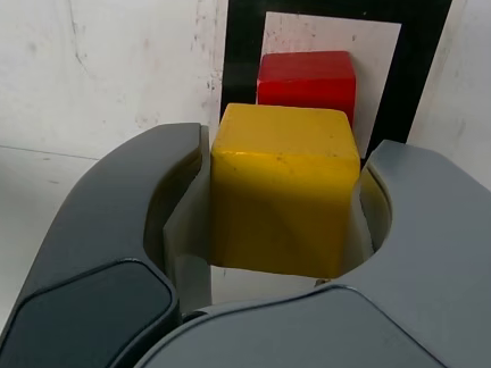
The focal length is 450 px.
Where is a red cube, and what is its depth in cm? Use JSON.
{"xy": [309, 78], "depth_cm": 18.0}
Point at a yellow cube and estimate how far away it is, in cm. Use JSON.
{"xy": [284, 164], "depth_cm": 11.0}
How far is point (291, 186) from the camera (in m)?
0.111
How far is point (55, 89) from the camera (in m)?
0.242
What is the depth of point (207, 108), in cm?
23.3
